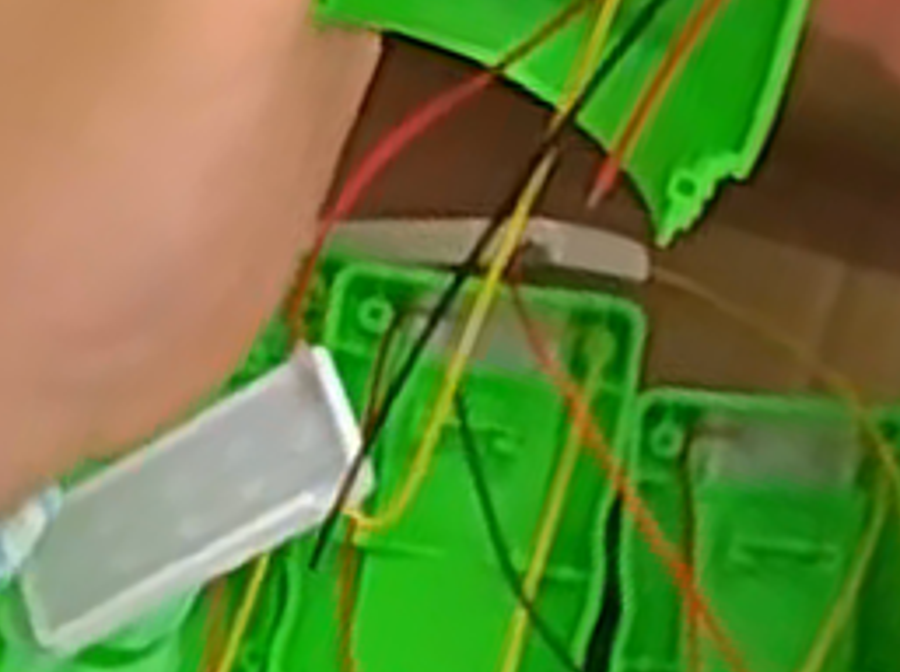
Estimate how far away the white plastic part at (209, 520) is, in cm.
31.6
